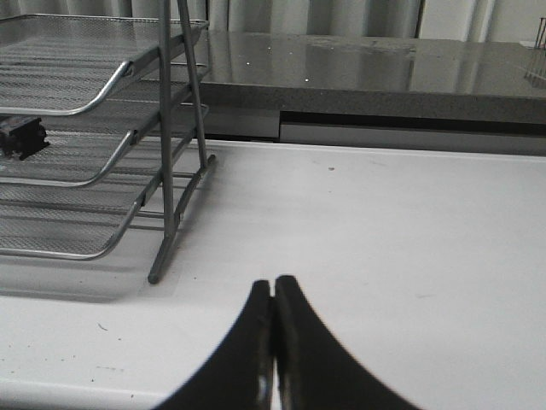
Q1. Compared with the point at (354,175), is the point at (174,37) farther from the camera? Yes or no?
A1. No.

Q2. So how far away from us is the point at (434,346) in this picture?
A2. Roughly 32.9cm from the viewpoint.

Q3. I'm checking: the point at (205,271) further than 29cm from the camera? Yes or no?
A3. Yes.

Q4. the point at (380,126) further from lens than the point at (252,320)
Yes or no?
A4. Yes.

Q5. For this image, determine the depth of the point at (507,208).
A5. The depth is 52.3cm.

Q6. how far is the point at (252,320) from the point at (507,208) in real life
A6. I'd say 52.6cm.

